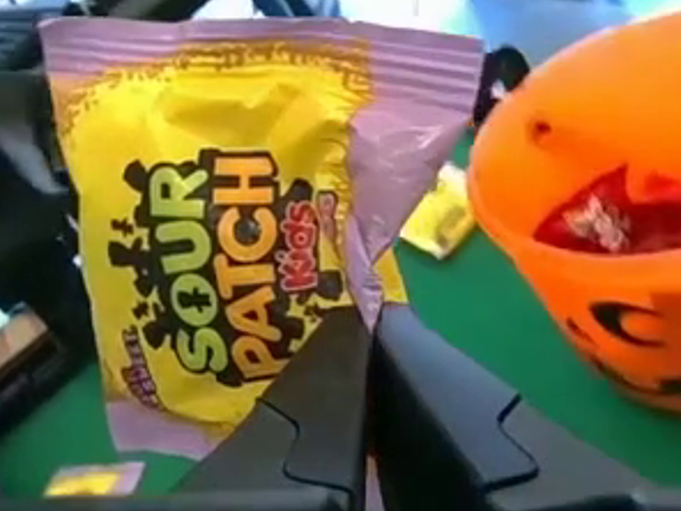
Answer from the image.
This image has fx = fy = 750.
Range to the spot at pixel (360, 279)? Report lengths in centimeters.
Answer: 11.0 centimeters
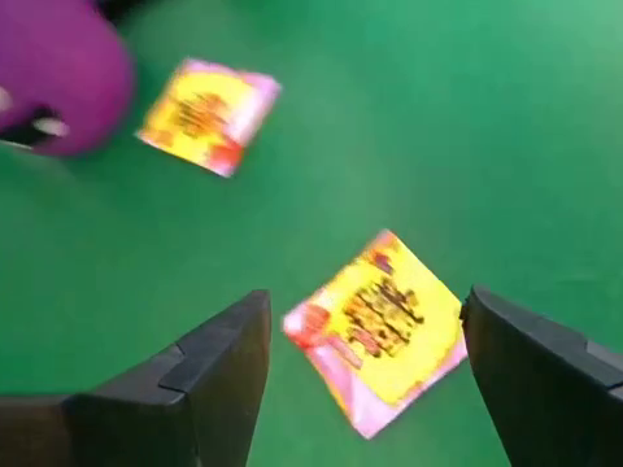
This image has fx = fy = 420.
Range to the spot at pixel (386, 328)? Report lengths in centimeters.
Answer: 22.3 centimeters
